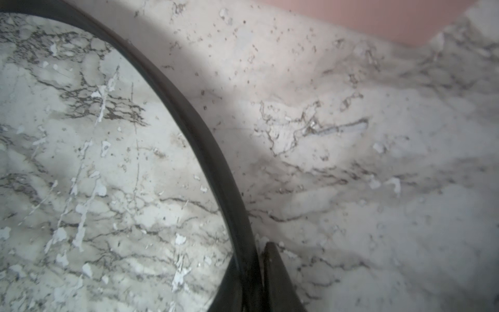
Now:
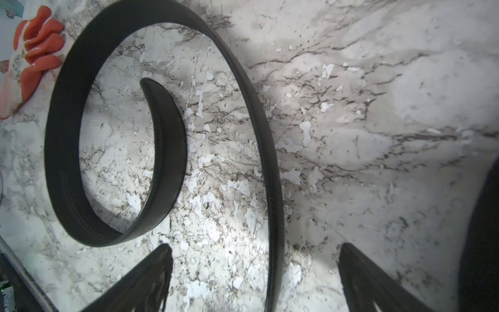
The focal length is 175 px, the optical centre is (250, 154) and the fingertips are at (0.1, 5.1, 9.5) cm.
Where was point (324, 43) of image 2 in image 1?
[262, 204]
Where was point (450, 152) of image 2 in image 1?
out of view
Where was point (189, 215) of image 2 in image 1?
out of view
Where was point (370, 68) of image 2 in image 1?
[309, 260]
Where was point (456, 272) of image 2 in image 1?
out of view
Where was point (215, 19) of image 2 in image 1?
[121, 103]
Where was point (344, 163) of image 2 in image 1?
out of view
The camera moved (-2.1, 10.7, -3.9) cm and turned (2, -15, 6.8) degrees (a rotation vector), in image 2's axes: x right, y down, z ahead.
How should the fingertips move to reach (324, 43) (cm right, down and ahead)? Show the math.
Same point in image 1: (262, 204)
Lens distortion: small
Without the rotation = (262, 204) rotated by (-2, 15, -6.8) degrees = (317, 209)
Parallax in y = 209 − 43 = 166 px
Pixels from centre = 209 − 154 = 55 px
Depth = (focal length × move down − pixels from centre × move ahead) / parallax = (175 × 10.7 − 55 × (-3.9)) / 166 = (1872.5 − (-214.5)) / 166 = 2087 / 166 = 12.6 cm
Right of the camera ≈ 5.3 cm
Down from the camera ≈ -7.6 cm
Offset = (right, down, depth) − fingertips = (5.3, -7.6, 12.6) − (0.1, 5.1, 9.5) = (5.2, -12.7, 3.1) cm
Between the fingers? no
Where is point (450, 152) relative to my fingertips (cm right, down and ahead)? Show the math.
Same point in image 1: out of view, so can't triangulate
Estimated depth ≈ 10.2 cm
Right of the camera = (x − centre x) × depth / focal length = (450 − 250) × 10.2 / 175 = 11.7 cm
Down from the camera = (y − centre y) × depth / focal length = (152 − 154) × 10.2 / 175 = -0.1 cm
Offset = (right, down, depth) − fingertips = (11.7, -0.1, 10.2) − (0.1, 5.1, 9.5) = (11.6, -5.2, 0.7) cm
Between the fingers? no
